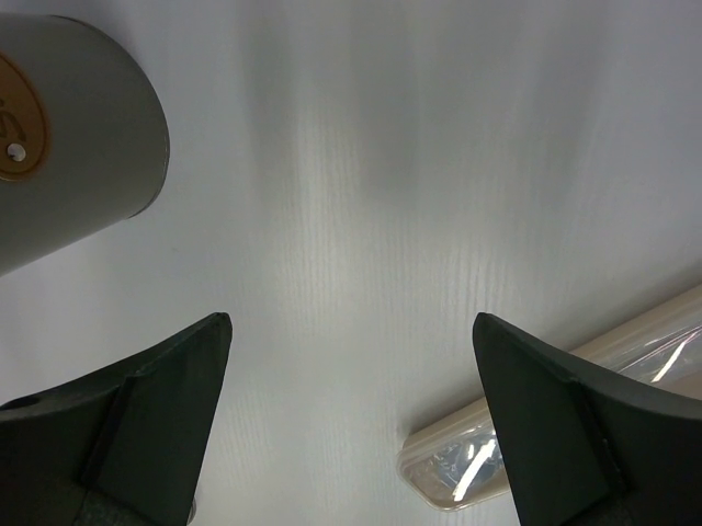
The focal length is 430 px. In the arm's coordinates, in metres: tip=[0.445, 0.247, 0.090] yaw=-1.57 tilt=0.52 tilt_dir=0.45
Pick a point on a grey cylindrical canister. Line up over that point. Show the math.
Grey cylindrical canister: pixel (83, 130)
Spot straight below the gripper: (389, 247)
Offset right in the image: about -0.118 m
Offset up in the image: about 0.061 m
Image right, in the arm's axes = (cos(yaw), sin(yaw)) = (cos(-1.57), sin(-1.57)) = (0.001, -1.000)
Image up, in the arm's axes = (-sin(yaw), cos(yaw)) = (1.000, 0.001)
Move = offset right * image right + offset up * image up = -0.118 * (0.001, -1.000) + 0.061 * (1.000, 0.001) = (0.061, 0.118) m
Goal = tip + move = (0.445, 0.247) + (0.061, 0.118) = (0.506, 0.365) m
Length of the move = sqrt(0.061^2 + 0.118^2) = 0.133 m
Lined up before moving (within 0.02 m)? 0.133 >= 0.02, so no
